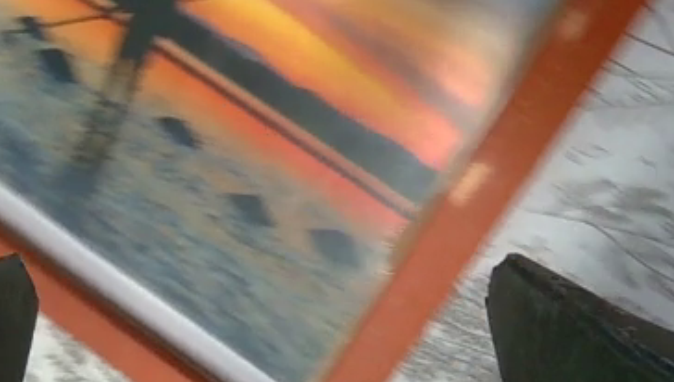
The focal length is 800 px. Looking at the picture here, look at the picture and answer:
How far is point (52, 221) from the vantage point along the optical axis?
1.108 feet

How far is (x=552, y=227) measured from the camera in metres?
0.277

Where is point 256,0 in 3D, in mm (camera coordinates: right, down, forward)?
(-29, -66, 277)

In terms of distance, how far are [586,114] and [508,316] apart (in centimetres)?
13.9

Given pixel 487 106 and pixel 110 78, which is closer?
pixel 487 106

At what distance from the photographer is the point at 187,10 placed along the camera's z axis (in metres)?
0.286

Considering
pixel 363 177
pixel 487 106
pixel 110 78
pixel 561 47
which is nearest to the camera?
pixel 561 47

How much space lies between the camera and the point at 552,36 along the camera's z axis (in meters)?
0.244

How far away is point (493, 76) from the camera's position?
260mm

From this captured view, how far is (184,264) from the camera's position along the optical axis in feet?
1.059

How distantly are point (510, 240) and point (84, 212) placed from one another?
17.2 centimetres

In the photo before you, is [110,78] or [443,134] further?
[110,78]

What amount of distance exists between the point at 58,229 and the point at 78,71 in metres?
0.073

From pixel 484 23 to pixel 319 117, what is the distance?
0.213 ft

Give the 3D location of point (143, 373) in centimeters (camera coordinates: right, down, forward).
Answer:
(-8.2, 7.6, 33.1)

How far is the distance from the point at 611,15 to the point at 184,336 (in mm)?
206

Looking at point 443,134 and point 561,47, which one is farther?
point 443,134

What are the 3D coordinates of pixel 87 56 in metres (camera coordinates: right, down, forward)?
(-0.098, -0.053, 0.305)

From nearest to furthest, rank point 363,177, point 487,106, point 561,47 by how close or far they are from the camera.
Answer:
point 561,47 < point 487,106 < point 363,177

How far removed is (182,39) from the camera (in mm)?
290

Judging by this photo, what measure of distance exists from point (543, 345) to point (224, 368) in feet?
0.750

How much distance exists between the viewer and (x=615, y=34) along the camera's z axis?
23.6cm

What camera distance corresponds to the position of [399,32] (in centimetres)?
26.5
